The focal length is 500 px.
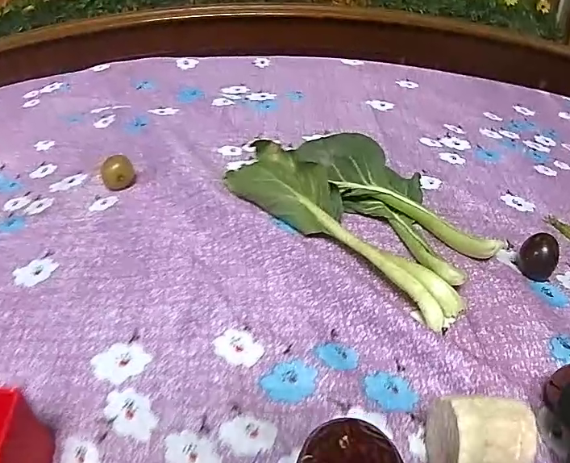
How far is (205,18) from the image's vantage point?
3.618ft

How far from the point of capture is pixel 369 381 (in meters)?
0.190

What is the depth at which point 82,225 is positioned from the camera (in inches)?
11.31

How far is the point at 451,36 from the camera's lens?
3.800ft

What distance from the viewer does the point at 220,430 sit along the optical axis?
16.9 centimetres

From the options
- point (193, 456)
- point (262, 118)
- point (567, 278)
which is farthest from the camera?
point (262, 118)

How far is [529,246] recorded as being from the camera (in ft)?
0.826

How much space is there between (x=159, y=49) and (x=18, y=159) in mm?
853

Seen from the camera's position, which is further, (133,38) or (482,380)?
(133,38)

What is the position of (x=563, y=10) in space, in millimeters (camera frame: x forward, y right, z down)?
(1165, 733, -691)

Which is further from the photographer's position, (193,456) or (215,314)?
(215,314)

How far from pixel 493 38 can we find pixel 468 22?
0.287 feet

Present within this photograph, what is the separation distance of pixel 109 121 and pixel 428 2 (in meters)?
1.046

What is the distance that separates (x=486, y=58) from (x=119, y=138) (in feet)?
3.601

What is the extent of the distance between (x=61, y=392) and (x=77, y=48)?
1.141 m

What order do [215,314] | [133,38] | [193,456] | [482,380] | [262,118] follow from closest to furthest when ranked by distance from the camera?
[193,456] < [482,380] < [215,314] < [262,118] < [133,38]

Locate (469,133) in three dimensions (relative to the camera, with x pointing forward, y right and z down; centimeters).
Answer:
(43.3, 16.5, -9.7)

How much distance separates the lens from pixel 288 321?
217 millimetres

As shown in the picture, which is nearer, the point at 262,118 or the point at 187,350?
the point at 187,350

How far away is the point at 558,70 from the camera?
1.195 m

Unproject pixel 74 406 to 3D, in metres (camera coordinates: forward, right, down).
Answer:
(0.179, -0.087, 0.064)

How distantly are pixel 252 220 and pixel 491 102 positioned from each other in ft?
1.211

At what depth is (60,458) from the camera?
0.159m
